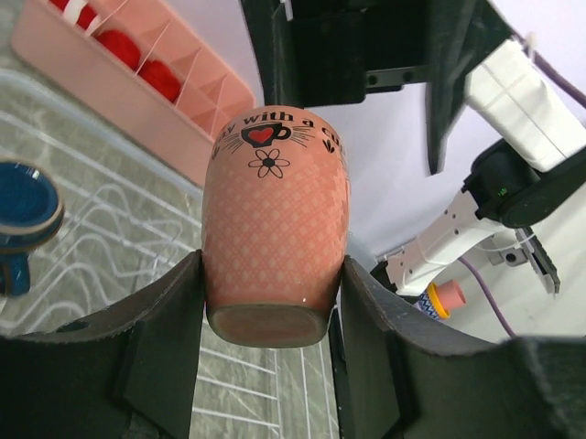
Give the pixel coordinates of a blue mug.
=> (20, 213)
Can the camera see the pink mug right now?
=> Yes.
